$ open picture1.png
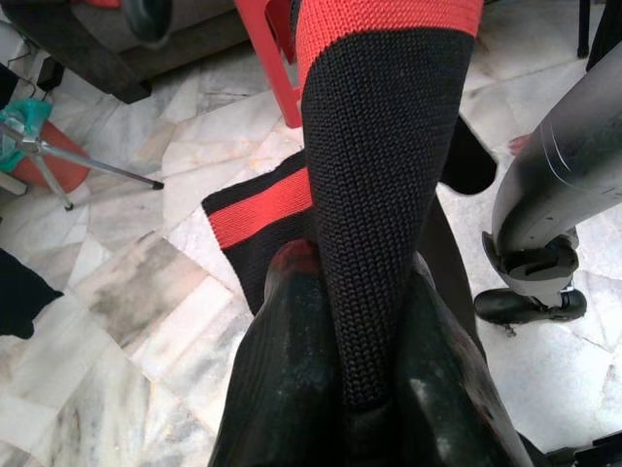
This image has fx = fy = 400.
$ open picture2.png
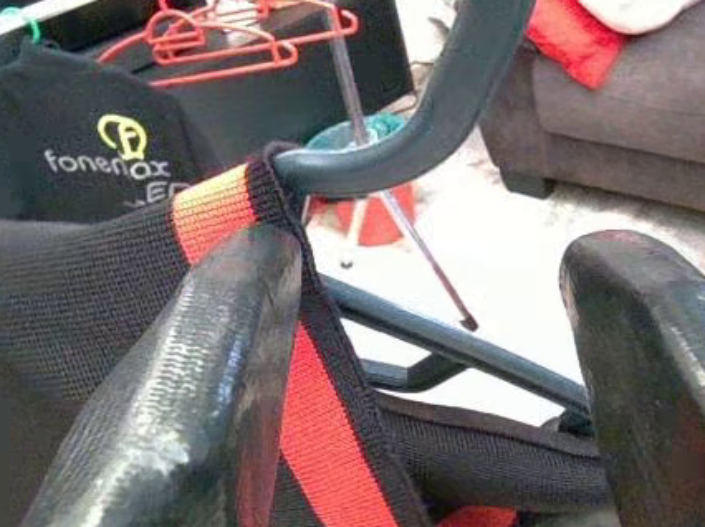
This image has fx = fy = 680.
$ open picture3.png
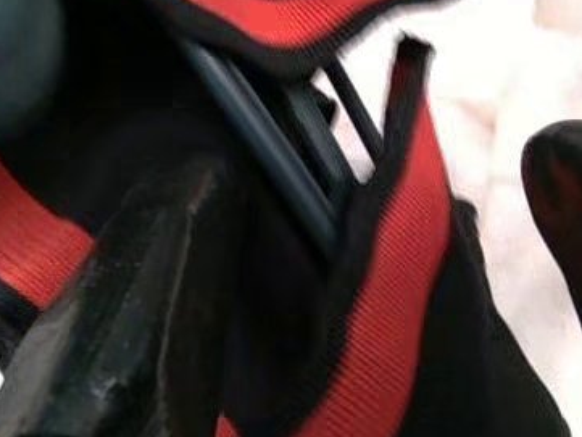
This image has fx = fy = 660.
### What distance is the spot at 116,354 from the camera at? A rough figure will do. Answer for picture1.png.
Around 1014 millimeters

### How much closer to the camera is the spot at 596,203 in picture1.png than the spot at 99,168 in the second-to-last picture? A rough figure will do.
589 millimeters

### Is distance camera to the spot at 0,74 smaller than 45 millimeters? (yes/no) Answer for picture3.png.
No

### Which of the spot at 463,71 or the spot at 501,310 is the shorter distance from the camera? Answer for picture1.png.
The spot at 463,71

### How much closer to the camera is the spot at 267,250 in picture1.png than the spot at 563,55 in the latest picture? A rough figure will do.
812 millimeters

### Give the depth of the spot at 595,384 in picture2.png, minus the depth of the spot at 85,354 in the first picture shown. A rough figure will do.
-956 millimeters

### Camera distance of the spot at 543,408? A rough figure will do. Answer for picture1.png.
Around 674 millimeters

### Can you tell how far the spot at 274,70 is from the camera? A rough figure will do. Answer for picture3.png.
Around 99 millimeters

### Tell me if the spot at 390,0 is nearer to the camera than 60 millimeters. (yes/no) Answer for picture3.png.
No

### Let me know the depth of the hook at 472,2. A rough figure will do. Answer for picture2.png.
Around 85 millimeters

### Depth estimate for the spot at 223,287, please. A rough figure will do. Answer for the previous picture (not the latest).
Around 76 millimeters

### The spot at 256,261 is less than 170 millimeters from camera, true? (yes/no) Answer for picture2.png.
Yes

